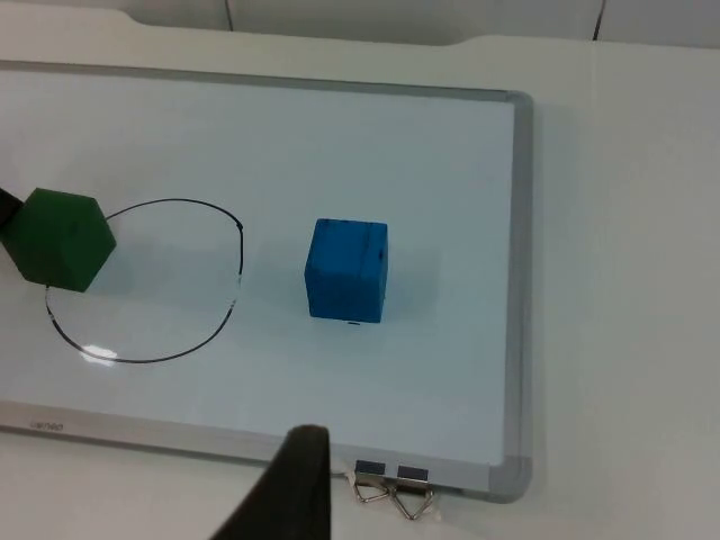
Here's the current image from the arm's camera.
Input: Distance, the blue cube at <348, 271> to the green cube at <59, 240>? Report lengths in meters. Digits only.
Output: 0.195
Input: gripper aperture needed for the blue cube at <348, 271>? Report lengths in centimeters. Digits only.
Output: 5.3
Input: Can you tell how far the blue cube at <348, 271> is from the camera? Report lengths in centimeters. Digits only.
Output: 43.5
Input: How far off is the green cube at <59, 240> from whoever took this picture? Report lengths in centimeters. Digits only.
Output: 45.9
